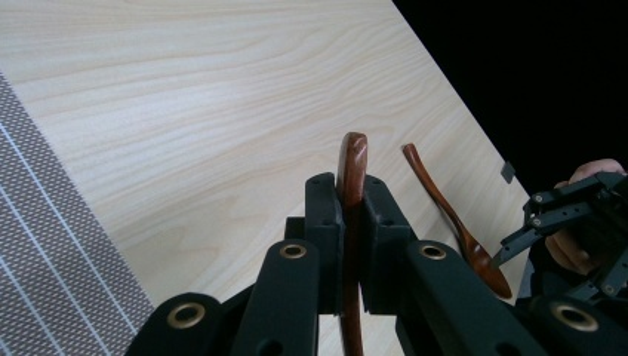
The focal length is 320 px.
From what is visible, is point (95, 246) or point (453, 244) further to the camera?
point (453, 244)

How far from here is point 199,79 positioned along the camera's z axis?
0.236 m

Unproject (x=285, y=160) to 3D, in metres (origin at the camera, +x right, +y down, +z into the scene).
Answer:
(-0.023, -0.014, 0.252)

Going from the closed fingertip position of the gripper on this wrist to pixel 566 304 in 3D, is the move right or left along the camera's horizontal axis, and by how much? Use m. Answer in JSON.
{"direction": "right", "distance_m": 0.034}

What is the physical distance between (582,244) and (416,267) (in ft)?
1.010

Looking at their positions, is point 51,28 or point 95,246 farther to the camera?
point 51,28

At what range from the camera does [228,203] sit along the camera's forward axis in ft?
0.690

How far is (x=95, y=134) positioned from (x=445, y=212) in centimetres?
32.0

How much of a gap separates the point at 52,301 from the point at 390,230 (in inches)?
6.13

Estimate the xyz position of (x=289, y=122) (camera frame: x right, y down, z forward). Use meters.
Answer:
(-0.021, -0.047, 0.271)

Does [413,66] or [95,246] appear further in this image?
[413,66]

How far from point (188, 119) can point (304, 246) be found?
176 mm

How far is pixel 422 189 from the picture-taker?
342mm

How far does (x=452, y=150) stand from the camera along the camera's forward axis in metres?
0.415

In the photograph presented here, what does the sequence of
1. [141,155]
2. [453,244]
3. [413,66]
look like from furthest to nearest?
[413,66], [453,244], [141,155]

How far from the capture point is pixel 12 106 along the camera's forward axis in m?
0.163

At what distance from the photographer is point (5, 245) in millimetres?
141

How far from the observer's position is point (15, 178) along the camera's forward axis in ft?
0.498

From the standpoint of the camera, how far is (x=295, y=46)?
1.042 feet

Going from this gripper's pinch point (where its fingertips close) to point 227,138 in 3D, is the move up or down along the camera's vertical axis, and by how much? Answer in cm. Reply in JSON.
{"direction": "up", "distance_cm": 3.6}

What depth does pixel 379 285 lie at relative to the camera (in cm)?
7.9

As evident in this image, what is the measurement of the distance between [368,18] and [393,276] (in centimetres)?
43.1

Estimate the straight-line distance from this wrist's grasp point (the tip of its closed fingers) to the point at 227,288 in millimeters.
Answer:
111

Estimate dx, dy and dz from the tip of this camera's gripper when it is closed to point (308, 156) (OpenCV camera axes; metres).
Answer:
(-0.014, -0.026, 0.154)

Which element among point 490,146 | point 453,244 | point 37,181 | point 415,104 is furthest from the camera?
point 490,146

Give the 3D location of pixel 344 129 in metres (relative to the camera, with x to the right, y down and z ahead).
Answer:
(0.029, -0.046, 0.308)

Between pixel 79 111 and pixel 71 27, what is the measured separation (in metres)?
0.061
